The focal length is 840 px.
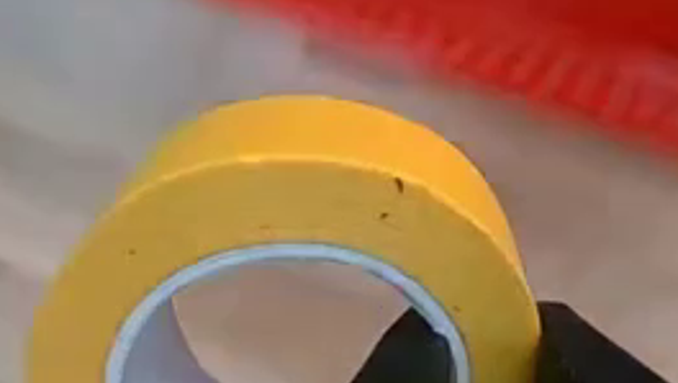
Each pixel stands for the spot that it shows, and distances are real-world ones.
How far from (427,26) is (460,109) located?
0.090ft

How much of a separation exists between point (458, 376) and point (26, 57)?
0.22 metres

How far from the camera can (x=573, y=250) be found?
221 mm

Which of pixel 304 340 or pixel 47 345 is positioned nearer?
pixel 47 345

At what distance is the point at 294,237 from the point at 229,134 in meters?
0.02

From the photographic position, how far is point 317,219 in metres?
0.09

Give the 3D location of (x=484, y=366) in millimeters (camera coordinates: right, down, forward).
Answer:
(17, 20, 92)

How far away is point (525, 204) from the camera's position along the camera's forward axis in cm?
22.3

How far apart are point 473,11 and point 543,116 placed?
0.03 meters

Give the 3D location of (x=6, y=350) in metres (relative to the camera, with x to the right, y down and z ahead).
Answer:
(-0.110, 0.053, 0.286)

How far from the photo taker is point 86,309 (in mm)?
98

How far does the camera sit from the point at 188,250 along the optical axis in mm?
94

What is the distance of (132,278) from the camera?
0.10 metres

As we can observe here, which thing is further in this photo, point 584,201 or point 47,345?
point 584,201

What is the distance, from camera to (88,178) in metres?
0.27

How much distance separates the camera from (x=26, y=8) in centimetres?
26.5

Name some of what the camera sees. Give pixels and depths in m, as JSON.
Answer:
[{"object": "yellow tape roll", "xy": [278, 219], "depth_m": 0.091}]

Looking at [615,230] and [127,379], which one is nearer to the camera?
[127,379]
